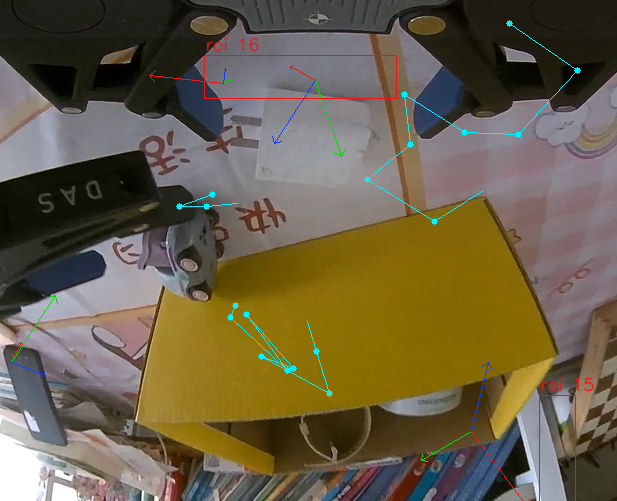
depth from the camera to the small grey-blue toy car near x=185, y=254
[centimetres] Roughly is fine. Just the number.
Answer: 20
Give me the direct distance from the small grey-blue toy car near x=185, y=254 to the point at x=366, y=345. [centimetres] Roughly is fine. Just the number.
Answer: 11
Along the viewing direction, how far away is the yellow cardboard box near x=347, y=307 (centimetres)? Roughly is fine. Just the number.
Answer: 20
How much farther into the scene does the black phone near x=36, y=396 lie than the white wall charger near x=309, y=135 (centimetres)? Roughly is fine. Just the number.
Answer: 24
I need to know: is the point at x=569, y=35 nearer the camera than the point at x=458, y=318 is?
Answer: Yes.
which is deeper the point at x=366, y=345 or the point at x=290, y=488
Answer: point at x=290, y=488
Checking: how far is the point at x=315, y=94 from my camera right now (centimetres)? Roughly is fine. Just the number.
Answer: 17
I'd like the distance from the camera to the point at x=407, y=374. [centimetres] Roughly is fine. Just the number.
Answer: 16
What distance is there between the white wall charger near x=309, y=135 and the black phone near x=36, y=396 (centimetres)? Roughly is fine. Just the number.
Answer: 54
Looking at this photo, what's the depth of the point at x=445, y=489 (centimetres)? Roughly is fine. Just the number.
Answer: 48
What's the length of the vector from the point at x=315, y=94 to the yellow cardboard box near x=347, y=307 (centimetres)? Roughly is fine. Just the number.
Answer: 11
